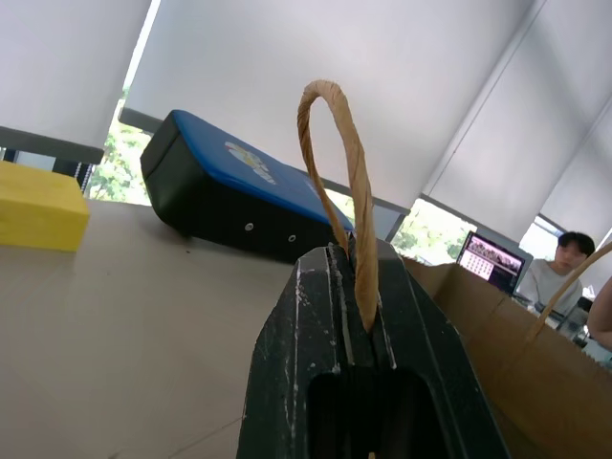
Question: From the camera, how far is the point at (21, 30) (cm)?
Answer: 47.7 centimetres

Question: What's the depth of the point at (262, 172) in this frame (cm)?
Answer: 57.4 centimetres

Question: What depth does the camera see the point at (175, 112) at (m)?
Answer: 0.542 metres

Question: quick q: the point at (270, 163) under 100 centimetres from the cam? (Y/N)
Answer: Y

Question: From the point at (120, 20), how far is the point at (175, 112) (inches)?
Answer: 6.6 inches

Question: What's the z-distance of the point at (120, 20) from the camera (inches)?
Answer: 21.9 inches

